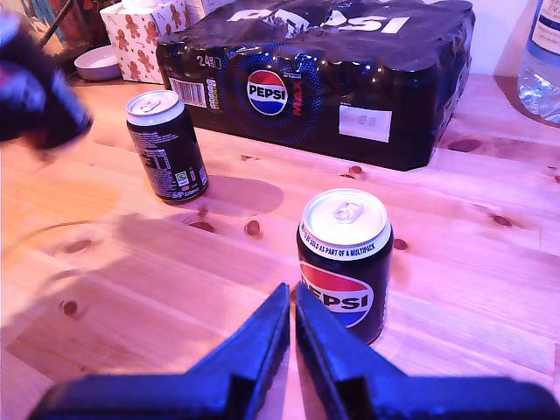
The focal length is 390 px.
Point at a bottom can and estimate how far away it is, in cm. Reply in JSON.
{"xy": [345, 231], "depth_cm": 24.6}
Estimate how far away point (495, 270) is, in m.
0.350
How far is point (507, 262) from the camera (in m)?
0.356
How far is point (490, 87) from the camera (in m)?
0.598
